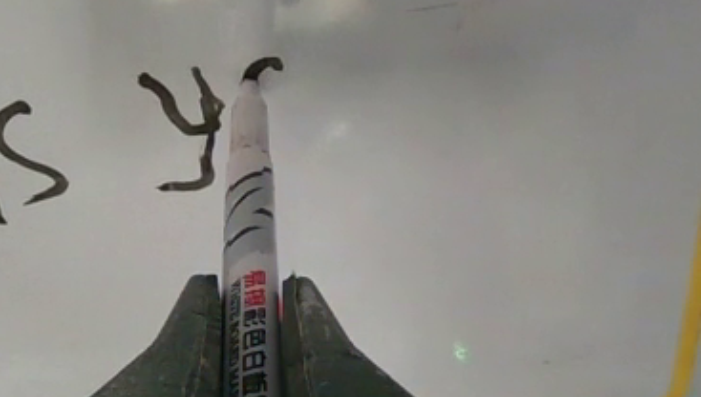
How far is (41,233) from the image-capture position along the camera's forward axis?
0.701 ft

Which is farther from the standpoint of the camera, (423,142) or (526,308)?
(526,308)

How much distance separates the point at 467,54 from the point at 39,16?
3.80 inches

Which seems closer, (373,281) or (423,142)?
(423,142)

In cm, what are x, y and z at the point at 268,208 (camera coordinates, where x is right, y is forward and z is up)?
(-1.6, 15.3, -0.2)

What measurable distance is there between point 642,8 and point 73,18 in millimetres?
125

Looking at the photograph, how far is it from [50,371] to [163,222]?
0.073 m

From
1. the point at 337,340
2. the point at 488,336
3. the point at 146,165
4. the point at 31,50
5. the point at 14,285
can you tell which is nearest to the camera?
the point at 337,340

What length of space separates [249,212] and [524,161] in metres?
0.087

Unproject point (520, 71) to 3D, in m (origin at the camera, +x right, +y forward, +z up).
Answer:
(0.038, 0.195, 0.029)

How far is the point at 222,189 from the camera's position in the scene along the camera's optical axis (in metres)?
0.209

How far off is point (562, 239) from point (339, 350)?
13.7 cm

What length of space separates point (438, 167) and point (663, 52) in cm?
5.7

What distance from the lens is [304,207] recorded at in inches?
8.46

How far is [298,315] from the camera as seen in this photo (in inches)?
4.58

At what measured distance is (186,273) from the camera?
226mm

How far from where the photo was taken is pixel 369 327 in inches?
9.63

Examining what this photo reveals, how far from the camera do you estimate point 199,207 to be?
212 mm

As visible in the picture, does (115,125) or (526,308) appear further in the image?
(526,308)

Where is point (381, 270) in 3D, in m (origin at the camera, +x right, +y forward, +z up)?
(0.008, 0.230, -0.020)

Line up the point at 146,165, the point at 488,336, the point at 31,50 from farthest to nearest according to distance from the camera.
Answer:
the point at 488,336
the point at 146,165
the point at 31,50

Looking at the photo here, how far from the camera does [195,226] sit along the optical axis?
8.49 inches

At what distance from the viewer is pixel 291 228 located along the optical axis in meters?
0.219
